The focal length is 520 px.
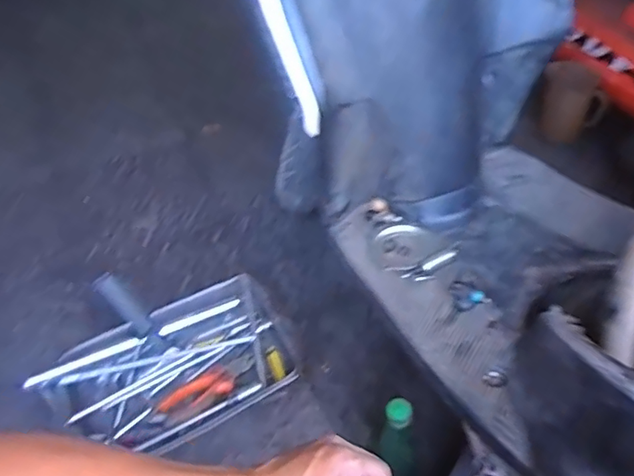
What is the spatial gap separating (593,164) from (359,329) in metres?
0.688

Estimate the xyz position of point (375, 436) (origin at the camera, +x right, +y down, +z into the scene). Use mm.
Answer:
(93, 310, 793)

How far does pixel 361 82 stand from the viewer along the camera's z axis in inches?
25.60

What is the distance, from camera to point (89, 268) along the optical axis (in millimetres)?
1091

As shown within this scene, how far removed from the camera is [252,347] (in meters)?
0.909

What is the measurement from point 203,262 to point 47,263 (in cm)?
30.0

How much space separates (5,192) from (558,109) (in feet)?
4.025

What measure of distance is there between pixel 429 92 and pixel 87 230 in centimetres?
80.8

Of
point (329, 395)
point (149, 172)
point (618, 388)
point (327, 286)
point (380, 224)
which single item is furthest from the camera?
point (149, 172)

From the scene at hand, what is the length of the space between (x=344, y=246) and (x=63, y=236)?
67.7cm

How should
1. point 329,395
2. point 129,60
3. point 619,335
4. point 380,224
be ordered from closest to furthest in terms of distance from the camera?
1. point 619,335
2. point 380,224
3. point 329,395
4. point 129,60

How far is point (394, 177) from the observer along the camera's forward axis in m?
0.728

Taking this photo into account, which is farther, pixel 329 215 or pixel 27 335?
pixel 27 335

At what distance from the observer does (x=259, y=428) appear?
0.829 metres

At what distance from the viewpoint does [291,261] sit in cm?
105.4

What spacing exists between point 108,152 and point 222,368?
2.303 feet

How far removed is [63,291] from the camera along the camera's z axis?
105.8cm

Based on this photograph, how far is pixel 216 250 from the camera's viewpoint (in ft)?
3.571

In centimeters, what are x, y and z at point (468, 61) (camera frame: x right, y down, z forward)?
(19.1, -22.1, 63.7)

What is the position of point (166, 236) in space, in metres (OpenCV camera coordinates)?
(-0.298, -0.001, 1.127)

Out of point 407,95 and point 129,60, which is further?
point 129,60

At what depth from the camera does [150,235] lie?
1.136 meters

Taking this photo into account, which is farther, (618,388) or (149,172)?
(149,172)
